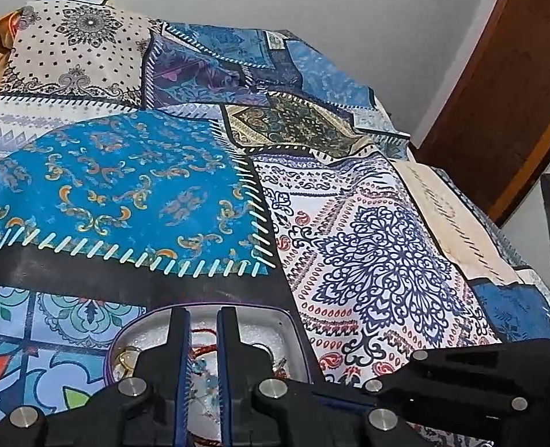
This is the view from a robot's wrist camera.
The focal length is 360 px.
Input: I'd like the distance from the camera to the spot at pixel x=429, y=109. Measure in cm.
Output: I'd estimate 217.3 cm.
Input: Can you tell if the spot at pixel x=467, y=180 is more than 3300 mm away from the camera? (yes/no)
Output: no
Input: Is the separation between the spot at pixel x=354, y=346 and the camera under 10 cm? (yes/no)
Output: no
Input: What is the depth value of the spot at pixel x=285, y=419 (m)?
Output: The depth is 0.070 m.
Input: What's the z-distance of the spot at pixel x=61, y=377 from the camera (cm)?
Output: Its depth is about 13.8 cm.
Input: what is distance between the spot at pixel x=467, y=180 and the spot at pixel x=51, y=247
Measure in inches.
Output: Close to 84.3 in.
